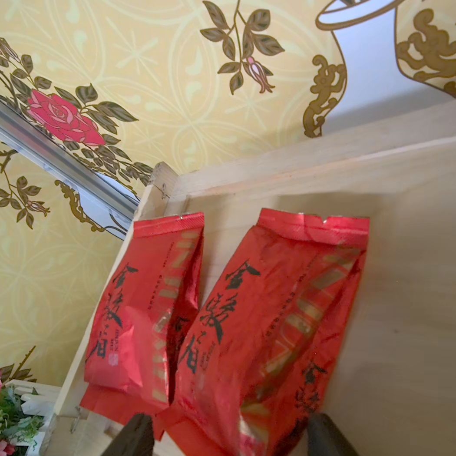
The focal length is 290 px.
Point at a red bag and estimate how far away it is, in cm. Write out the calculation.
Position in the image: (260, 348)
Endpoints: (203, 308), (328, 380)
Apparent span = √((328 − 203)² + (380 − 308)²) = 144 px
Actual span ≈ 5.3 cm
Depth = focal length × actual span ÷ apparent span = 290 × 5.3 ÷ 144 = 10.7 cm
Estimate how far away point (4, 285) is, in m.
0.520
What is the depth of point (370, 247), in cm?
11.9
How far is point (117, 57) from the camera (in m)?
0.327
